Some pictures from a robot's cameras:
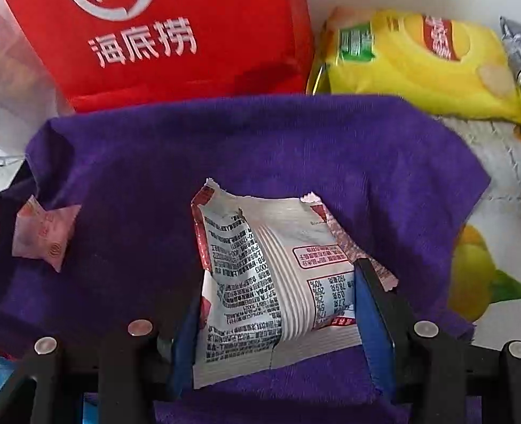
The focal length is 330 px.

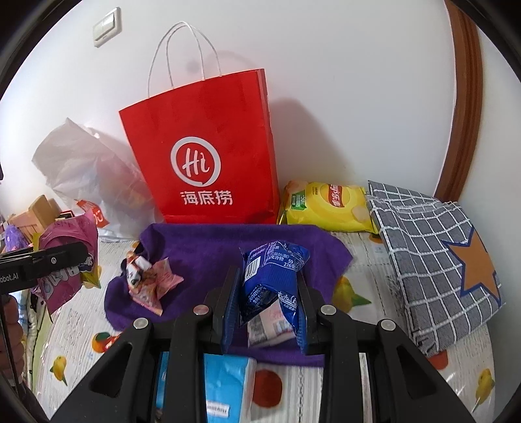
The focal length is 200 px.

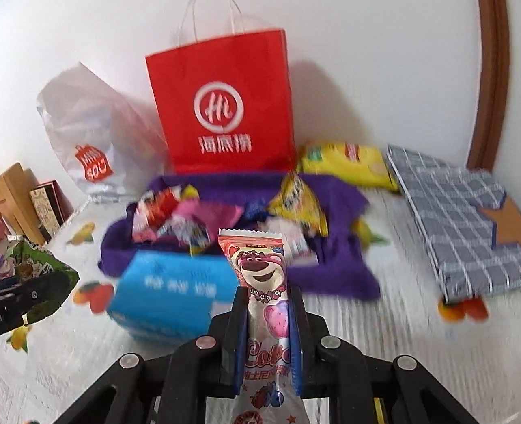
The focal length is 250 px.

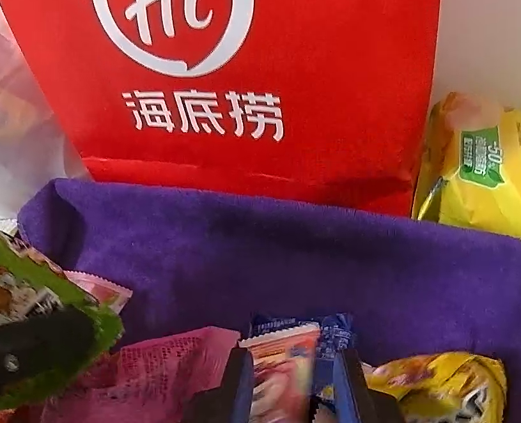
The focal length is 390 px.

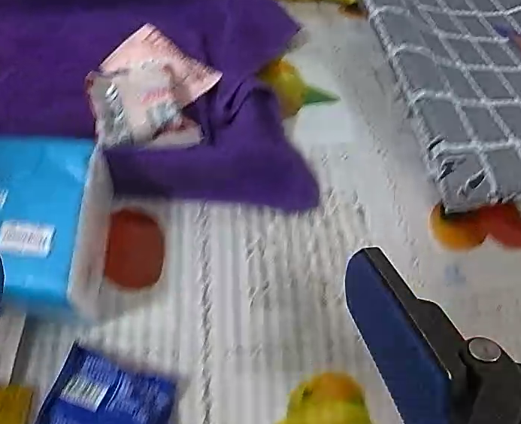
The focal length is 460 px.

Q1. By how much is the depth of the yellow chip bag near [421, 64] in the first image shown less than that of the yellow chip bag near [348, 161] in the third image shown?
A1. 22 cm

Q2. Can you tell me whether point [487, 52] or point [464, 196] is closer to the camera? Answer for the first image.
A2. Point [464, 196]

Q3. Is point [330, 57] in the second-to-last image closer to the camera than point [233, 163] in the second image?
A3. Yes

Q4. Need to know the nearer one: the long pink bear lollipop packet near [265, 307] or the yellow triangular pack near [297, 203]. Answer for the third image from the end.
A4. The long pink bear lollipop packet

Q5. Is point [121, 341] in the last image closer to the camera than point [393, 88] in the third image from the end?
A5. Yes

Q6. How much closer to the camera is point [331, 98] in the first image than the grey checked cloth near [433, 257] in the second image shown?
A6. 5 cm

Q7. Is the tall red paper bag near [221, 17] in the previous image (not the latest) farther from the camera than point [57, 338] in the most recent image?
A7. No

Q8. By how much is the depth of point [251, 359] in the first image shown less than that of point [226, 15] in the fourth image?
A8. 5 cm

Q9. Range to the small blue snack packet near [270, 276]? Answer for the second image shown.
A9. 9 cm

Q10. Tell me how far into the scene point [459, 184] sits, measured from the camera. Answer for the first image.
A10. 17 cm

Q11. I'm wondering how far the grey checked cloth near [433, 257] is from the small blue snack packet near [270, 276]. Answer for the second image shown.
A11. 33 cm

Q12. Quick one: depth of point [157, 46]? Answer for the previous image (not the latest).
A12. 17 cm

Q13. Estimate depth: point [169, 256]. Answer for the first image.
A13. 21 cm

